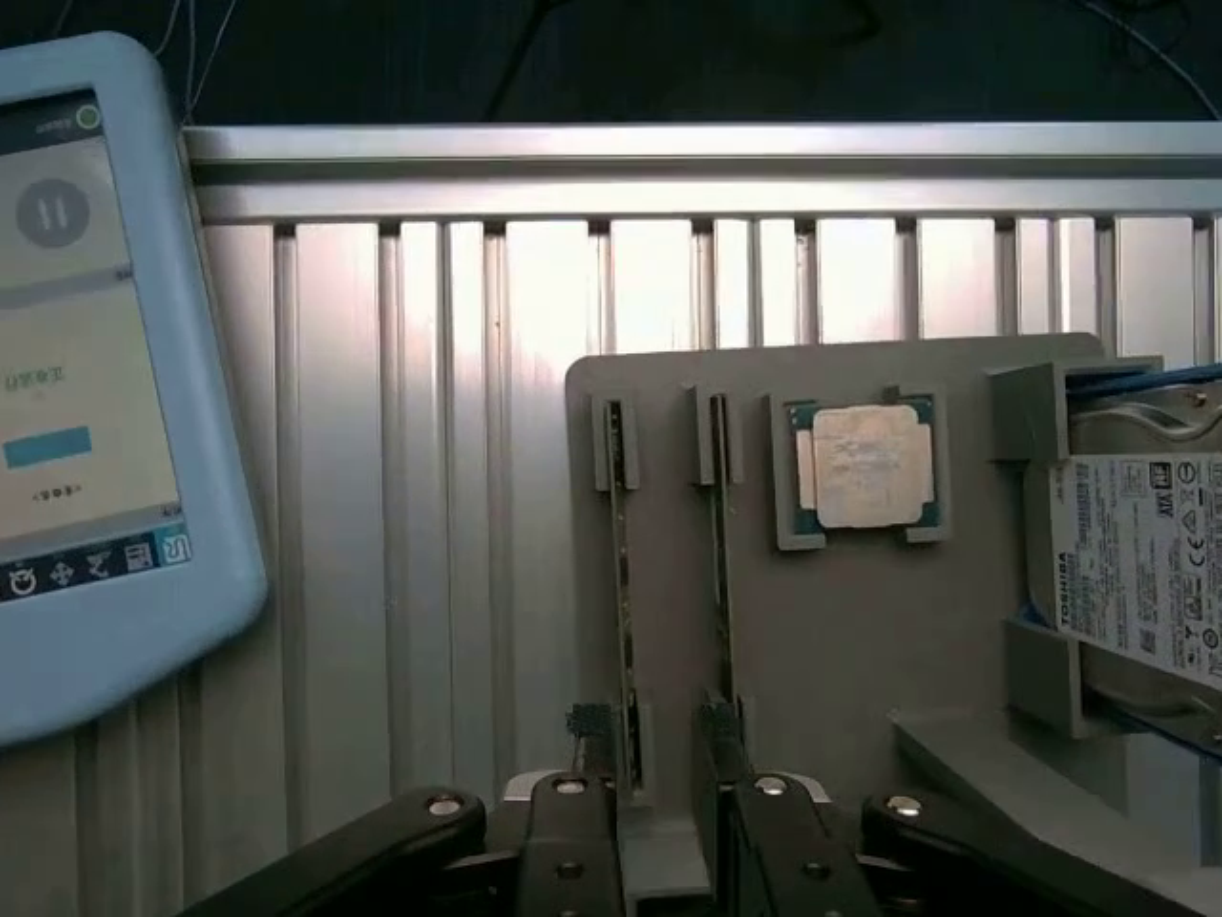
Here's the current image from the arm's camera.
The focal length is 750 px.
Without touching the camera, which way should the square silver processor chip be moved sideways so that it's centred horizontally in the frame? left
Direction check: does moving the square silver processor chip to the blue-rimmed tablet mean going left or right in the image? left
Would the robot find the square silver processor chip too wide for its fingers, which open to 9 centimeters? no
